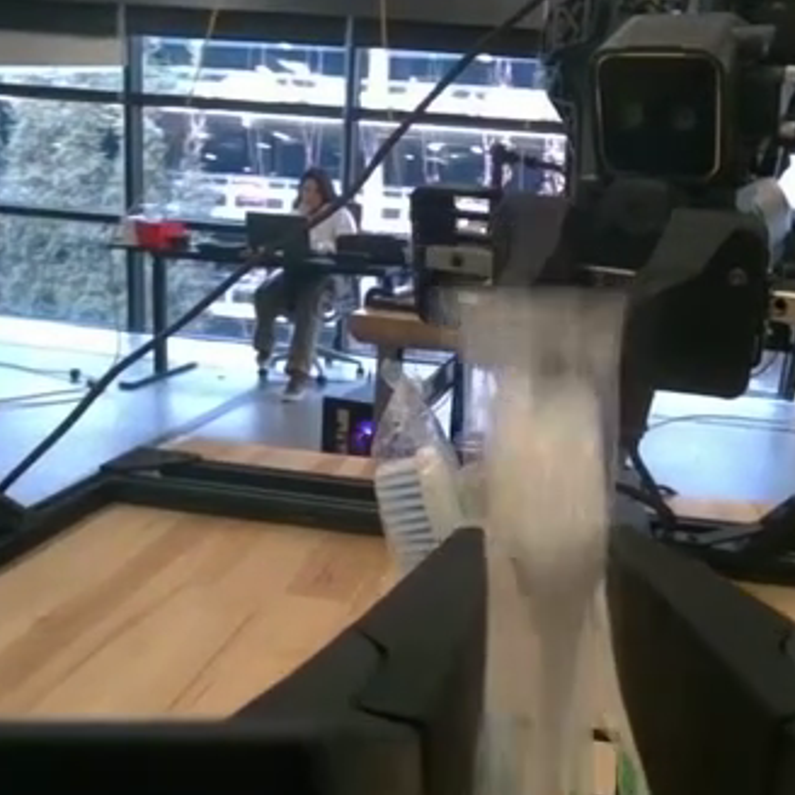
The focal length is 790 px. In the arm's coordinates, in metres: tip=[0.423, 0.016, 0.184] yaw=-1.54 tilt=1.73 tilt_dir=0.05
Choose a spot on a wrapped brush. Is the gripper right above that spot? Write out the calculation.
Wrapped brush: pixel (536, 461)
Spot straight below the gripper: (555, 556)
Error right in the picture ≈ -0.004 m
Error up in the picture ≈ 0.003 m
Picture right, in the arm's axes = (cos(yaw), sin(yaw)) = (cos(-1.54), sin(-1.54)) = (0.031, -1.000)
Picture up, in the arm's axes = (-sin(yaw), cos(yaw)) = (1.000, 0.031)
Move = error right × picture right + error up × picture up = -0.004 × (0.031, -1.000) + 0.003 × (1.000, 0.031) = (0.003, 0.004) m
New position = tip + move = (0.423, 0.016) + (0.003, 0.004) = (0.426, 0.020) m
Distance to move = √(0.003² + 0.004²) = 0.005 m
Lined up (within 0.02 m)? 0.005 < 0.02, so yes
